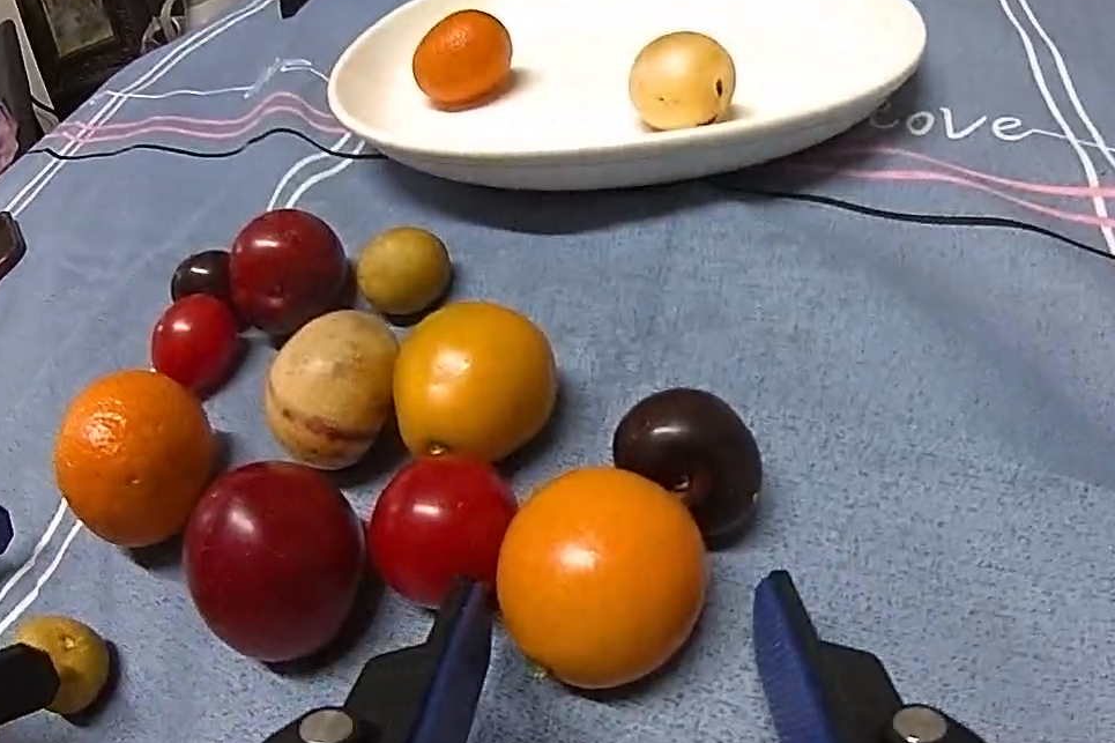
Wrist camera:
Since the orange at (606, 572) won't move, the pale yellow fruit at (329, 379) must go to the right in the image to meet it.
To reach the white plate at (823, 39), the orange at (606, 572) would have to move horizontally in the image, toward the right.
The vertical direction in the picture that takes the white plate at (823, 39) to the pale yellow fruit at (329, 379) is down.
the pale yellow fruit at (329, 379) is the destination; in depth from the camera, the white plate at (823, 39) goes closer
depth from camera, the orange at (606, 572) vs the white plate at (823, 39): closer
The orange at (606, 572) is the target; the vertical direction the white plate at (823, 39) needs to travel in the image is down.
